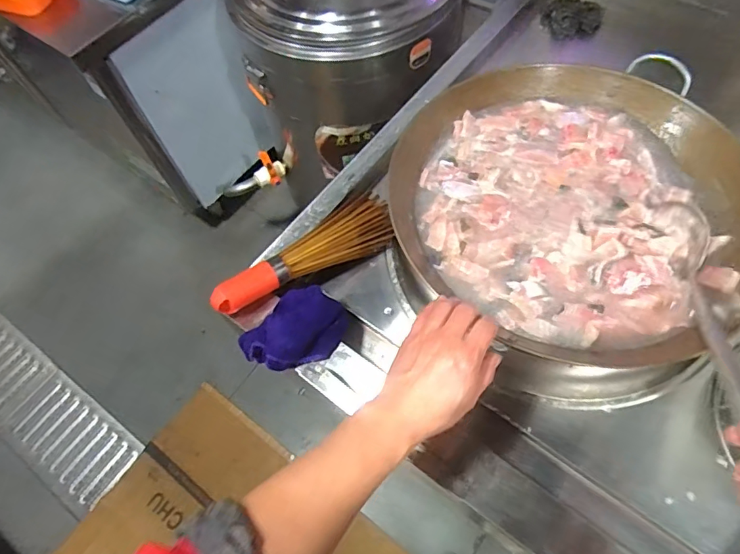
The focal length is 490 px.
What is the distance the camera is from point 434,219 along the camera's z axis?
0.701 m

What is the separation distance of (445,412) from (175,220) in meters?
1.551

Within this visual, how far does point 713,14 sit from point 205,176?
139.2 cm

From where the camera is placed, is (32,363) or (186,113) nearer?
(186,113)

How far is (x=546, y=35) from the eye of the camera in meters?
1.059

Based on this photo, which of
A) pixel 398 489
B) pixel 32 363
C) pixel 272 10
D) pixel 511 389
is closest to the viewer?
pixel 511 389

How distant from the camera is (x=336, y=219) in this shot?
0.788 meters

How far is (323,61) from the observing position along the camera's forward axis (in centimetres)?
110.4

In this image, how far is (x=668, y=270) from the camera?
0.616m

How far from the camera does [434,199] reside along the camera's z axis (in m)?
0.719

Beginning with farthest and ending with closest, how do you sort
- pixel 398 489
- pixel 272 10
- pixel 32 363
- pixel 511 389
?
1. pixel 32 363
2. pixel 398 489
3. pixel 272 10
4. pixel 511 389

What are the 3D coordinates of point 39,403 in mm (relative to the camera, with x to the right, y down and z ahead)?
(-1048, 401, 1546)

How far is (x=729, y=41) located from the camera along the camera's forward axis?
0.980m

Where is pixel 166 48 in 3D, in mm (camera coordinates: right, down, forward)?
(-524, -588, 1255)

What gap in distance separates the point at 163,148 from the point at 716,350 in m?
1.408

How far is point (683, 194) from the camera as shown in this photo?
0.719m

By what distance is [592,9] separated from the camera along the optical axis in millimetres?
1036

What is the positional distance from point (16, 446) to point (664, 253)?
5.822 ft

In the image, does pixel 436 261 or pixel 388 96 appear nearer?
pixel 436 261

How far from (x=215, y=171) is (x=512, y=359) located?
1.254m

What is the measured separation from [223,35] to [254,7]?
314 millimetres

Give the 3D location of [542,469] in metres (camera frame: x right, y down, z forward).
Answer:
(0.233, 0.261, 0.658)

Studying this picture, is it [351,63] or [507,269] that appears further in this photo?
[351,63]
